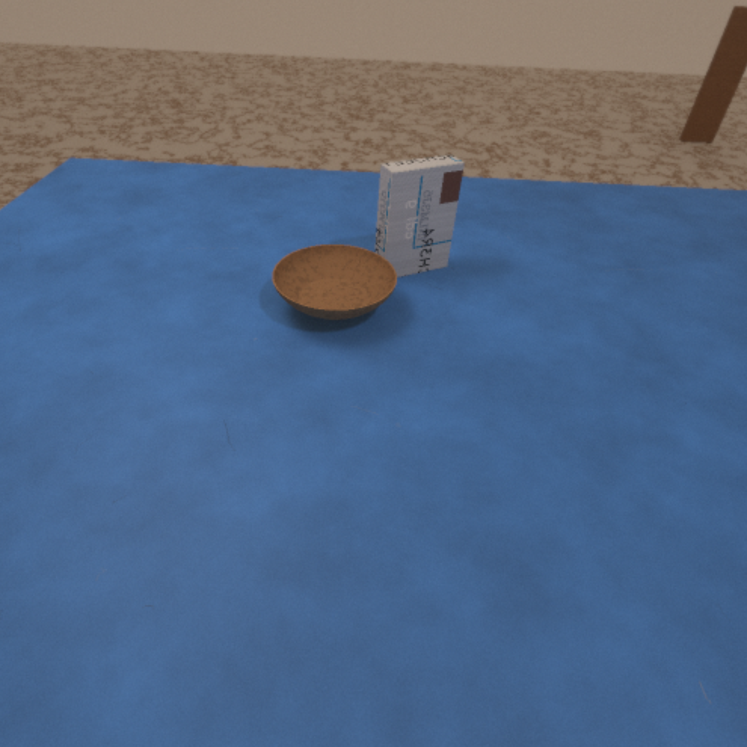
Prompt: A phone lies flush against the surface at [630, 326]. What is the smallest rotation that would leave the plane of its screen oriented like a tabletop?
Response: Approx. 0 deg

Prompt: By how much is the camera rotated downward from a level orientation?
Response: Approx. 42 deg

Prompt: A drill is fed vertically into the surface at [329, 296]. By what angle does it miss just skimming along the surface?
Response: Approx. 90 deg

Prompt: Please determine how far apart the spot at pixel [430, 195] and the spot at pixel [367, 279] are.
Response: Approx. 3 inches

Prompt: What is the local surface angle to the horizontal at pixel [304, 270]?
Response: Approx. 43 deg

